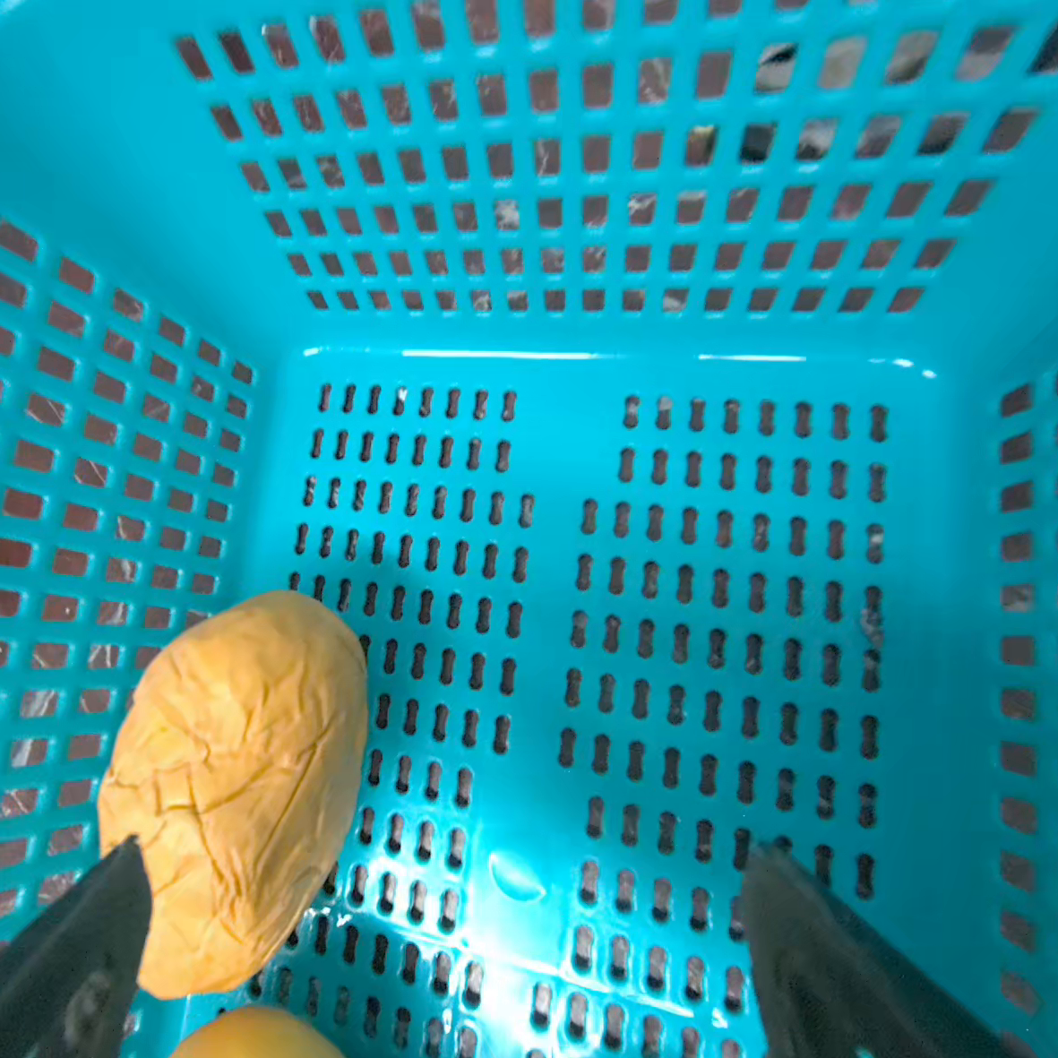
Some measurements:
Q1. Looking at the yellow potato at [231, 786], how wide is it in mm? Just the number.
A1. 58

Q2. Camera-to-yellow potato at [231, 786] range in mm? Just the number.
A2. 132

